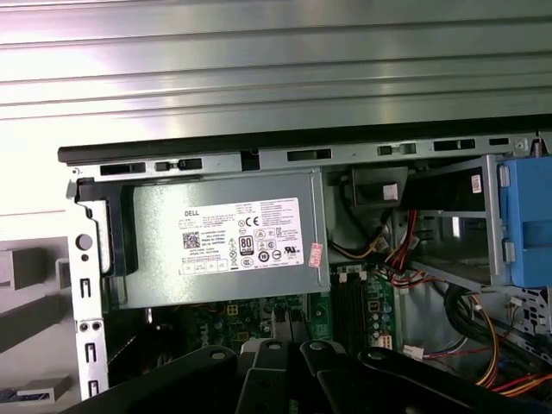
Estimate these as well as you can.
<question>Let me know the depth of the power supply at [220, 237]. Report lengths in centimeters. Use a full sentence.</question>
<answer>The estimated depth of the power supply at [220, 237] from the camera is 21.5cm.</answer>
<question>Which is nearest the camera out of the spot at [190, 134] and the spot at [177, 296]? Use a full sentence.</question>
<answer>Of the spot at [190, 134] and the spot at [177, 296], nearest the camera position is the spot at [177, 296].</answer>
<question>Do you think the spot at [286, 284] or the spot at [235, 337] is closer to the camera? Use a full sentence.</question>
<answer>Between the spot at [286, 284] and the spot at [235, 337], the one more in the foreground is the spot at [286, 284].</answer>
<question>Less than 61cm between the lens and the spot at [482, 254]? Answer yes or no.</question>
<answer>Yes.</answer>
